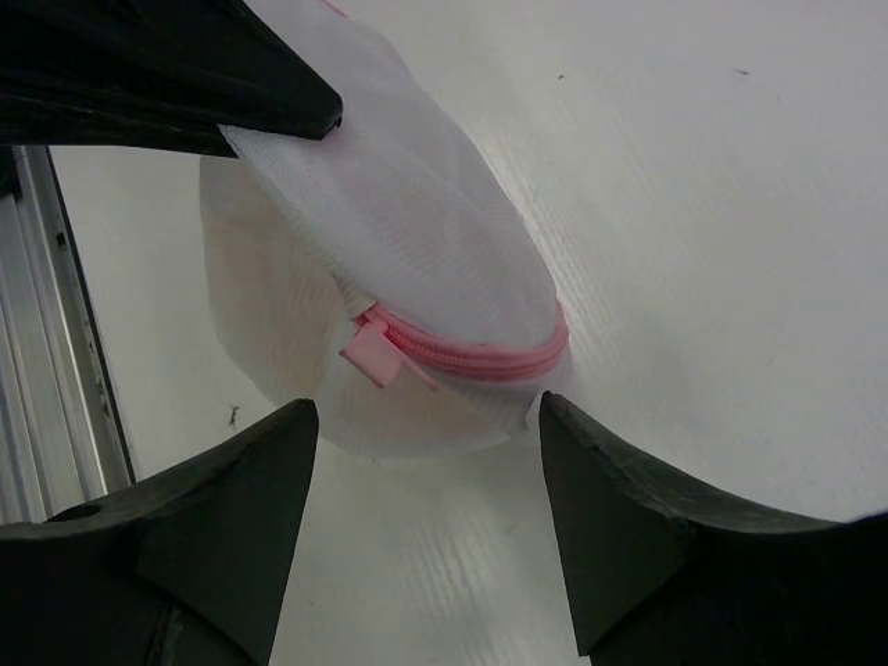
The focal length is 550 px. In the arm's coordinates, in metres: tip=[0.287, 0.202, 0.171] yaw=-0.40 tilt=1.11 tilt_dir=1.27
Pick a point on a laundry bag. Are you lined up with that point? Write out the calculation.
Laundry bag: pixel (380, 283)
Going straight down, the gripper lands at: (472, 425)
Offset right in the image: about -0.002 m
Offset up in the image: about 0.024 m
Image right, in the arm's axes = (cos(yaw), sin(yaw)) = (cos(-0.40), sin(-0.40)) = (0.921, -0.389)
Image up, in the arm's axes = (-sin(yaw), cos(yaw)) = (0.389, 0.921)
Move = offset right * image right + offset up * image up = -0.002 * (0.921, -0.389) + 0.024 * (0.389, 0.921) = (0.007, 0.023) m
New position = tip + move = (0.287, 0.202) + (0.007, 0.023) = (0.294, 0.225) m
Distance to move = sqrt(0.007^2 + 0.023^2) = 0.024 m
Lined up (within 0.02 m)? 0.024 >= 0.02, so no
